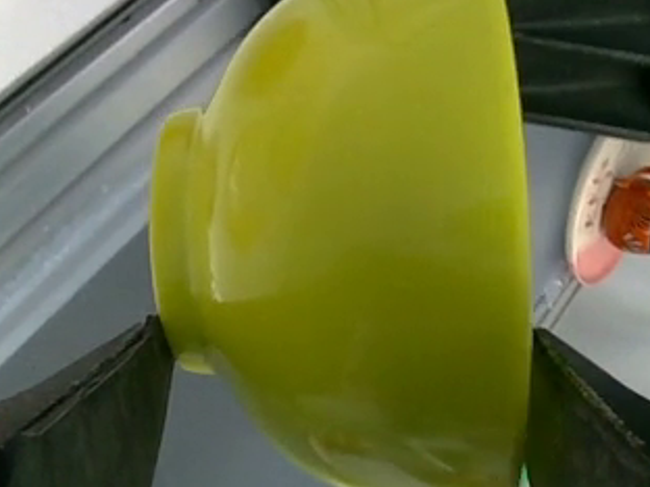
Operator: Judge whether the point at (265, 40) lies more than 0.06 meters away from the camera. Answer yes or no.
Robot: yes
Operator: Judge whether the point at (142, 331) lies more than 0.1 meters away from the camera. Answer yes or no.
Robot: yes
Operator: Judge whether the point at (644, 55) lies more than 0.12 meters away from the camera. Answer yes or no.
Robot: yes
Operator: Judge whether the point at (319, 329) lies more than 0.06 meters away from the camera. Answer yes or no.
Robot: yes
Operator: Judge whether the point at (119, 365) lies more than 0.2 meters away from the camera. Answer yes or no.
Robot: no
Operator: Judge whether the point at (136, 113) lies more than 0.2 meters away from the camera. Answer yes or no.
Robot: yes
